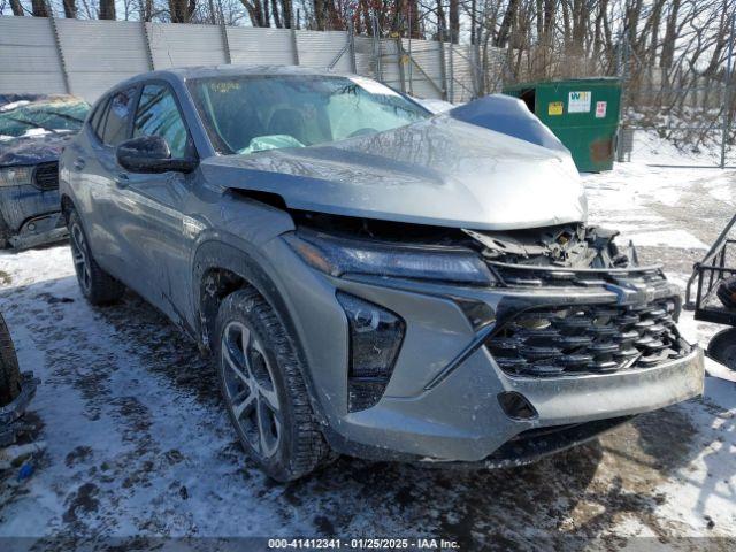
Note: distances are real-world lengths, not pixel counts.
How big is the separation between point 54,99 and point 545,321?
7316 mm

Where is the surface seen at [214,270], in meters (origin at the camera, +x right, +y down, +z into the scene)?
(-0.67, -0.02, 2.44)

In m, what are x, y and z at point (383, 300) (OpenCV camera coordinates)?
(0.05, 0.08, 1.75)

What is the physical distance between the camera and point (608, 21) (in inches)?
784

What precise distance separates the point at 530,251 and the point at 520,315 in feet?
0.99

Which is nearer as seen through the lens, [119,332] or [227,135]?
[227,135]

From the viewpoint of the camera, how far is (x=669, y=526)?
2037mm

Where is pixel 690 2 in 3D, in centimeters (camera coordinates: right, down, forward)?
(1089, -922, 1875)

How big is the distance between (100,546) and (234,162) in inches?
61.1

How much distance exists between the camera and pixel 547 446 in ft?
6.01

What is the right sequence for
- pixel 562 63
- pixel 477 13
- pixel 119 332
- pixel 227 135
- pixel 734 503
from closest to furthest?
1. pixel 734 503
2. pixel 227 135
3. pixel 119 332
4. pixel 562 63
5. pixel 477 13

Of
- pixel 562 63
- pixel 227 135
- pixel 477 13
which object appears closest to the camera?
pixel 227 135

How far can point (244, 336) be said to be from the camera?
2246mm

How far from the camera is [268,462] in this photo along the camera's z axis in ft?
7.29

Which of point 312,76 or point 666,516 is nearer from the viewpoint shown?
point 666,516

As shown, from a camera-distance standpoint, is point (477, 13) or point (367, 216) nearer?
point (367, 216)

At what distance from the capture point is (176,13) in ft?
71.2

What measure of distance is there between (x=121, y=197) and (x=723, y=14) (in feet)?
67.7

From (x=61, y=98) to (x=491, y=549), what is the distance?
7.51 m

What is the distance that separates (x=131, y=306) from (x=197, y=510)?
274 cm

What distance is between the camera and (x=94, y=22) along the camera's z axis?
14.6 metres

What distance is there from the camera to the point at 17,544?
203 cm

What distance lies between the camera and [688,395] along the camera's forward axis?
205 centimetres
